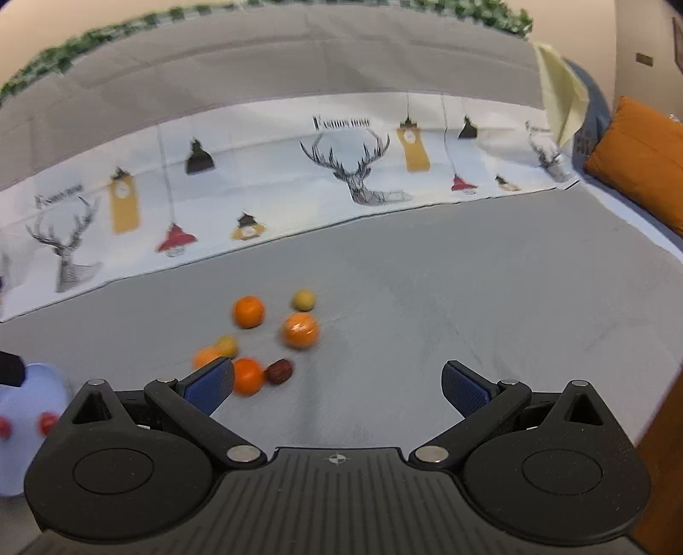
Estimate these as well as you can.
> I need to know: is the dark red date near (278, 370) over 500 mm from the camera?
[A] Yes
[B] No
B
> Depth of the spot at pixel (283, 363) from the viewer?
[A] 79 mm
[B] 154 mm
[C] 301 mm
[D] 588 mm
C
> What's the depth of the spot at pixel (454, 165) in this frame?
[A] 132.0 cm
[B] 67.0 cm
B
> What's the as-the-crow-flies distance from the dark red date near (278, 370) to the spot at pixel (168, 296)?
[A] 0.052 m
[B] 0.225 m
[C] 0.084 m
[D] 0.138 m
B
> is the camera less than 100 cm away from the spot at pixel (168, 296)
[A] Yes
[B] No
A
